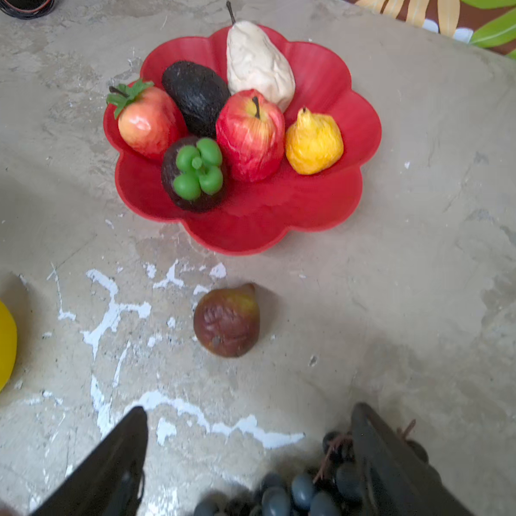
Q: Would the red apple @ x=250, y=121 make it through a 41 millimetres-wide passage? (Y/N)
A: N
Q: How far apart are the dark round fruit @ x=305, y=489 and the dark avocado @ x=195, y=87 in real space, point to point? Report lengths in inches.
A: 12.4 inches
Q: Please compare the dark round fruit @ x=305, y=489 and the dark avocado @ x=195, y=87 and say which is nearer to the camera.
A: The dark round fruit
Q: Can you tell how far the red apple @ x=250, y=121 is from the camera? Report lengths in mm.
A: 244 millimetres
